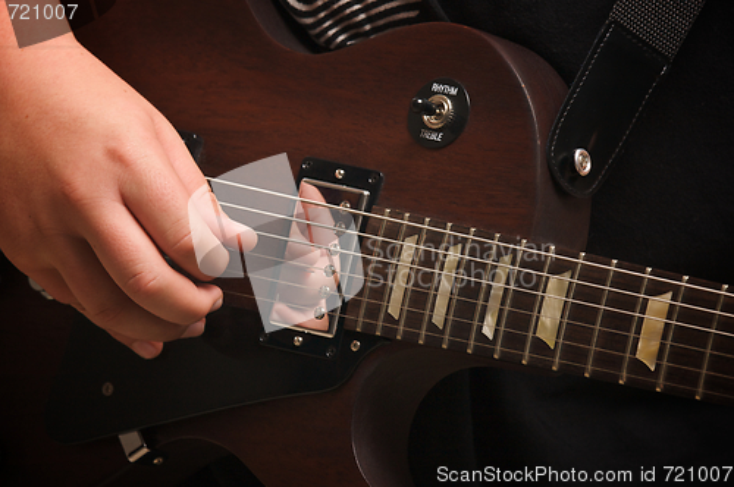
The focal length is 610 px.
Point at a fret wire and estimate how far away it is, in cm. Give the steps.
Location: (369, 286)
Opposite edges: (357, 330), (386, 209)
Size in pixels = √((386 - 357)² + (330 - 209)²) = 124 px
Physical size ≈ 5.6 cm
Distance from the camera = focal length · physical size / size in pixels = 610 · 5.6 / 124 = 27.5 cm
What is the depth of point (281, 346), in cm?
28.7
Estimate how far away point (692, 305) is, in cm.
25.8
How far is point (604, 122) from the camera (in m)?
0.282
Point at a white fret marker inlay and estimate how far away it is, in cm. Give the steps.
Location: (445, 285)
Opposite edges: (436, 324), (457, 244)
Size in pixels = √((457 - 436)² + (324 - 244)²) = 83 px
Physical size ≈ 3.6 cm
Distance from the camera = focal length · physical size / size in pixels = 610 · 3.6 / 83 = 26.5 cm
